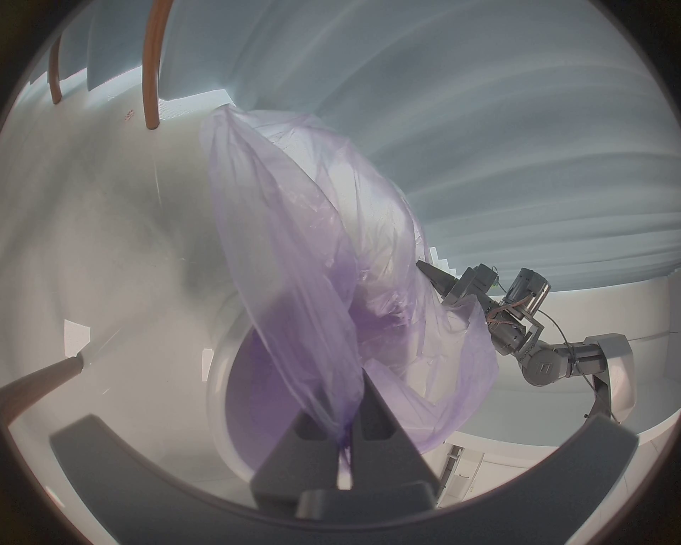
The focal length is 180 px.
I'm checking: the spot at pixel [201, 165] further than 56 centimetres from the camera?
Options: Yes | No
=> No
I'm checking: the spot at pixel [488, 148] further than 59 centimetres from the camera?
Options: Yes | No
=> No
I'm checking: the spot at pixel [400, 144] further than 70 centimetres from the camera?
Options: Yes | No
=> No
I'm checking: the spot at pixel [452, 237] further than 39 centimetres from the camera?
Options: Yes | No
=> Yes
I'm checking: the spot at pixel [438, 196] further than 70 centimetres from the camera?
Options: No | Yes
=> No
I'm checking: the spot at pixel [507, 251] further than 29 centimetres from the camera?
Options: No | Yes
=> Yes
